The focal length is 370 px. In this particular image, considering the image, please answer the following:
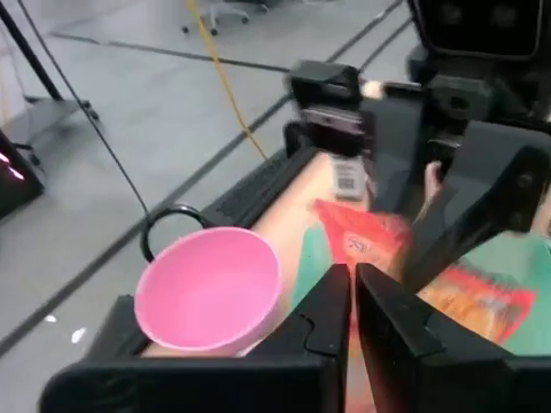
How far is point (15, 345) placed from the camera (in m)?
1.51

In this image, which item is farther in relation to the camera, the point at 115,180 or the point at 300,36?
the point at 300,36

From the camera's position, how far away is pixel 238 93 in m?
2.80

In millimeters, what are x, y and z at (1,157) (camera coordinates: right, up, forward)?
(-1425, 255, 2086)

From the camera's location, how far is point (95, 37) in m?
4.25

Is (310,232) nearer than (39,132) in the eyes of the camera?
Yes

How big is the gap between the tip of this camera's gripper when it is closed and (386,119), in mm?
84

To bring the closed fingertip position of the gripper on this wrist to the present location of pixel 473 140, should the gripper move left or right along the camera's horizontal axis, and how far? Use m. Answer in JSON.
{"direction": "right", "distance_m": 0.055}

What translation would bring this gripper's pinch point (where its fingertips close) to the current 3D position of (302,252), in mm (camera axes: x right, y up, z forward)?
(10, -32, 307)

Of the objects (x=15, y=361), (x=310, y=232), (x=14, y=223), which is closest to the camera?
(x=310, y=232)

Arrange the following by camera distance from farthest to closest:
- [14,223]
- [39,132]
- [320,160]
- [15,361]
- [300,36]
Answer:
[300,36], [39,132], [14,223], [15,361], [320,160]

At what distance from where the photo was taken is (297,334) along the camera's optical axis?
0.06m

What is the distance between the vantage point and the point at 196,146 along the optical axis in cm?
236.3

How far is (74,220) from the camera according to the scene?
202.5 centimetres

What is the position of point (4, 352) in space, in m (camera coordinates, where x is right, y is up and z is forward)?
(-1.021, -0.555, 1.499)

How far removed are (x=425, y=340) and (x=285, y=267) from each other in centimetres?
41.8

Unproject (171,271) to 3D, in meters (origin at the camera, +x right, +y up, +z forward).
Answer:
(-0.115, -0.073, 0.430)

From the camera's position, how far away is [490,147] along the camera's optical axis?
13.1 centimetres

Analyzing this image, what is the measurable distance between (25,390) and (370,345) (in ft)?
5.47

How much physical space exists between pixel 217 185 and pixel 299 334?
6.557 feet

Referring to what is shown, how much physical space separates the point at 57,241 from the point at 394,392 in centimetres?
215.1

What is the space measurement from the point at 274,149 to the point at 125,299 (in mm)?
1431

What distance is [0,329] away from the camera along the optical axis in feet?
5.19

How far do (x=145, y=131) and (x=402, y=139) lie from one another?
265.1 centimetres

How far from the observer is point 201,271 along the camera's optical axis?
1.468 feet

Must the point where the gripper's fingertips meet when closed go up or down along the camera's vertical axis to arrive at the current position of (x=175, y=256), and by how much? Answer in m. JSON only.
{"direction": "down", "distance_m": 0.036}

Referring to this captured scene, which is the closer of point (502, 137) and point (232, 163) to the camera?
point (502, 137)
